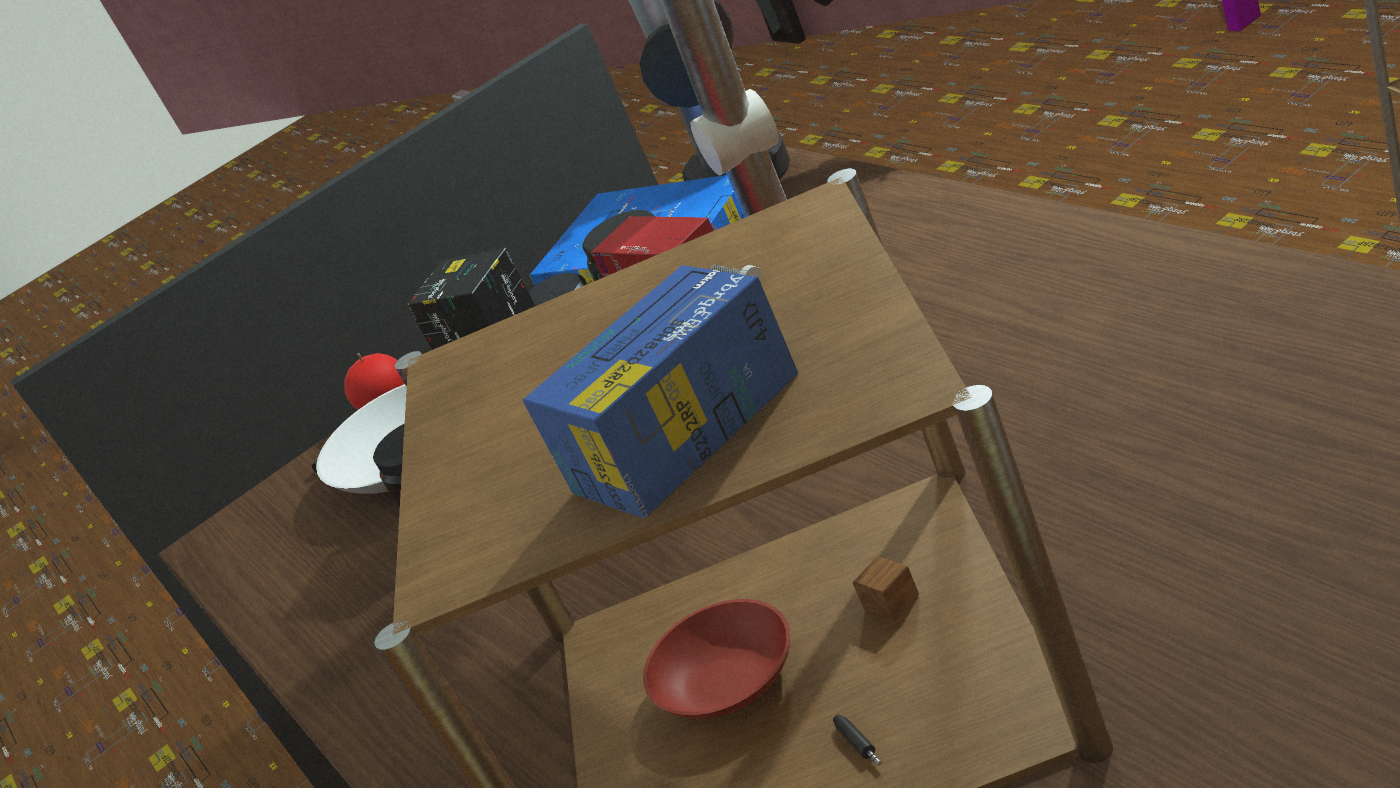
**Question:** From the viewpoint of this shot, is the bowl at column 717, row 659 under 63 centimeters away? (yes/no)
**Answer:** No.

**Question:** quick q: the plug at column 855, row 738 farther from cam than the box at column 662, row 388? (yes/no)
**Answer:** Yes.

**Question:** which of pixel column 1119, row 96 and pixel column 735, row 572 does the camera see from farther away
**Answer:** Pixel column 1119, row 96.

